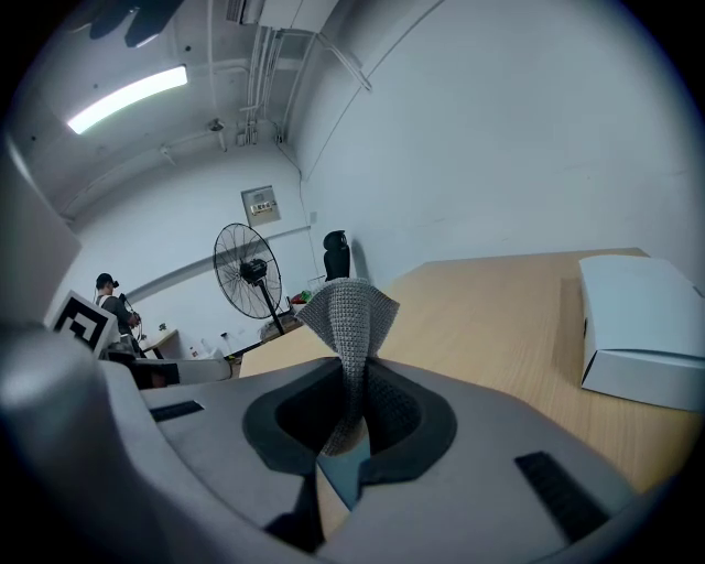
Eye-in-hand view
I want to know how far point [410, 286] is from the camera.
approximately 621 mm
Not the pixel distance, the real one: how far is point [429, 174] from point [290, 271]?
approximately 2060 mm
Assess if point [284, 194] is at a larger distance from the camera than point [429, 174].
yes
